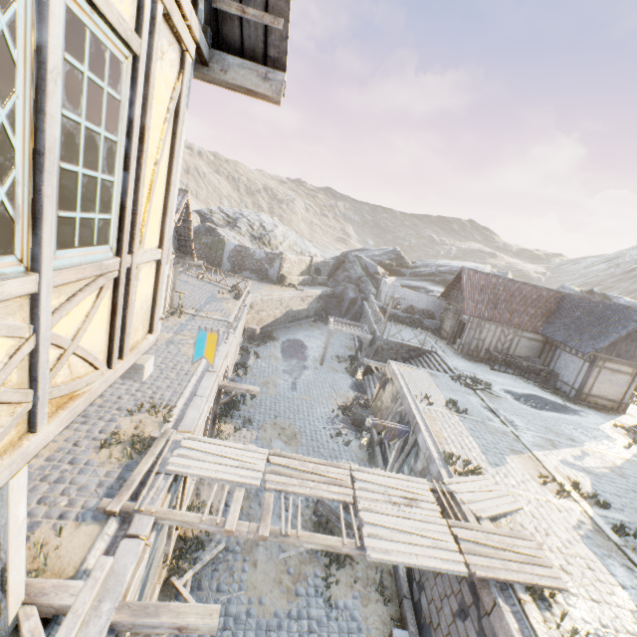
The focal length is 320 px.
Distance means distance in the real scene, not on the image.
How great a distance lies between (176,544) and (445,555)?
702 centimetres

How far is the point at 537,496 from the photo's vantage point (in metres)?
9.27

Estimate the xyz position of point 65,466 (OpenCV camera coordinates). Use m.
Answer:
(-5.13, 2.99, 6.45)

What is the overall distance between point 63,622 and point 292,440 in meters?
10.6

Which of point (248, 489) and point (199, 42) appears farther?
point (248, 489)

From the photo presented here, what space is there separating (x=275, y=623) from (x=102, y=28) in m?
10.6

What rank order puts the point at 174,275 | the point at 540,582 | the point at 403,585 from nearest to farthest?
the point at 540,582
the point at 403,585
the point at 174,275

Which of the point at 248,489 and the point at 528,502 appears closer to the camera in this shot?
the point at 528,502

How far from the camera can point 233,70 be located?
11.2 feet

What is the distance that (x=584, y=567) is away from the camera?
7.18m

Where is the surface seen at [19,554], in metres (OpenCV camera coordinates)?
(-3.60, 2.85, 3.84)

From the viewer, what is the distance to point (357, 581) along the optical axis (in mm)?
8969

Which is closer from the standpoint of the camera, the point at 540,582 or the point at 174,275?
the point at 540,582

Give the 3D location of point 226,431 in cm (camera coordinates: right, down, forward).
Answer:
(-398, 489, 1377)

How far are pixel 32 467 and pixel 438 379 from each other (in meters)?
16.0

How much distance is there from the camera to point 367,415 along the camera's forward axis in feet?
54.0

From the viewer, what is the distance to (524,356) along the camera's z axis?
73.0 feet

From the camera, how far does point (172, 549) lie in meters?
8.41

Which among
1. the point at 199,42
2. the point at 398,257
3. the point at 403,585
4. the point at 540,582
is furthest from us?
the point at 398,257

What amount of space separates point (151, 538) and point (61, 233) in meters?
5.85

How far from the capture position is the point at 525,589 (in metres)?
6.09

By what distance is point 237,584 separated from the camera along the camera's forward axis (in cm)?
816

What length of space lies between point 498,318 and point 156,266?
23493 millimetres
